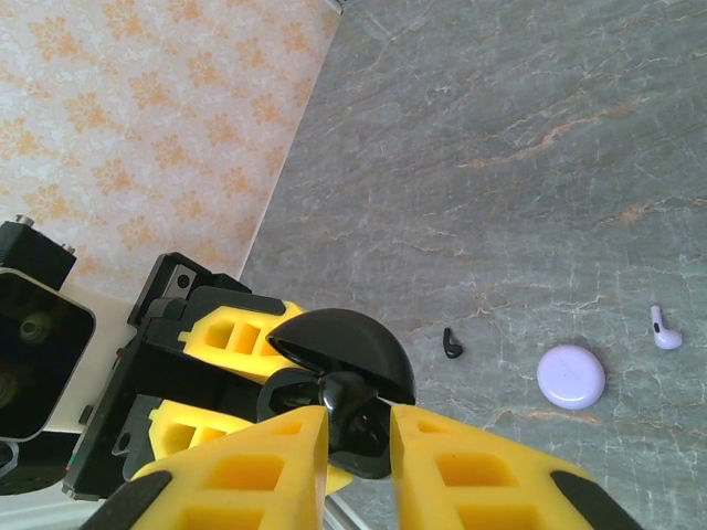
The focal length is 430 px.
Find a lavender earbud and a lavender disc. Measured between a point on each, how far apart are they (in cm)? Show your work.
Lavender earbud: pixel (666, 341), depth ~ 30.4 cm
Lavender disc: pixel (571, 375), depth ~ 33.1 cm
Gap in the image plane ~ 6.3 cm
Depth gap = 33.1 - 30.4 = 2.7 cm
Straight-line distance = sqrt(gap in the image plane**2 + depth gap**2) = sqrt(6.3**2 + 2.7**2) = 6.9 cm
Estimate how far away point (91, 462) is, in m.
0.146
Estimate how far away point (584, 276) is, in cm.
36.3
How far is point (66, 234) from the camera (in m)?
0.636
